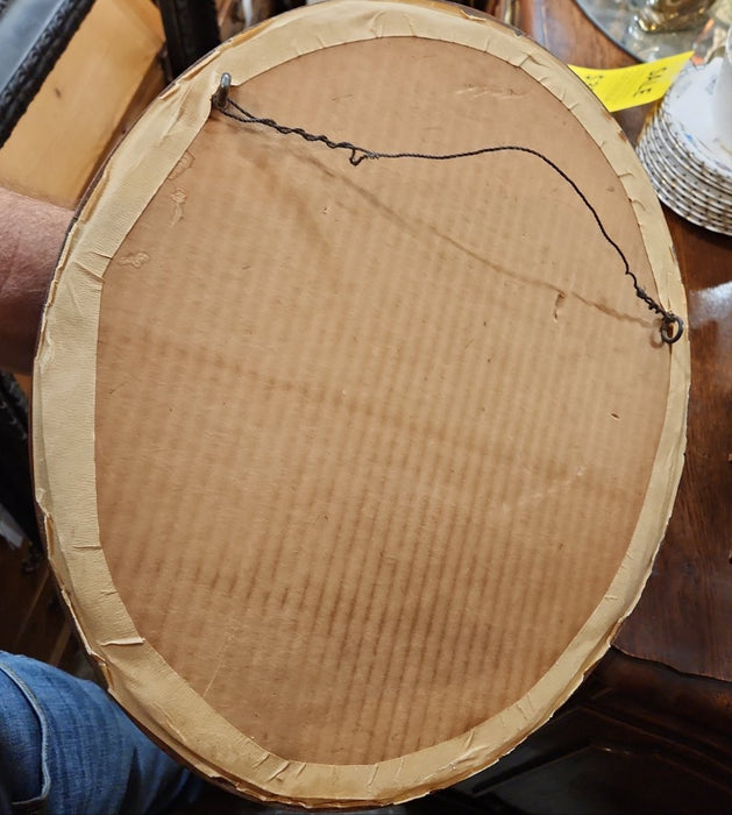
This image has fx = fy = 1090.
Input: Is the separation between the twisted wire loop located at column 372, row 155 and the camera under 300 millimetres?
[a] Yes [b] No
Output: [b] No
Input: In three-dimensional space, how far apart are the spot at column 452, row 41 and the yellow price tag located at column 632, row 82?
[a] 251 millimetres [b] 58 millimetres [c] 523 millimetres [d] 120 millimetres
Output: [a] 251 millimetres
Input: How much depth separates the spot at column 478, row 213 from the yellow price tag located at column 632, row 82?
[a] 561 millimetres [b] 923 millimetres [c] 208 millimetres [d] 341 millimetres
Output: [c] 208 millimetres
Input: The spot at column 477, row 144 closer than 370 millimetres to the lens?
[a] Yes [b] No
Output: [b] No
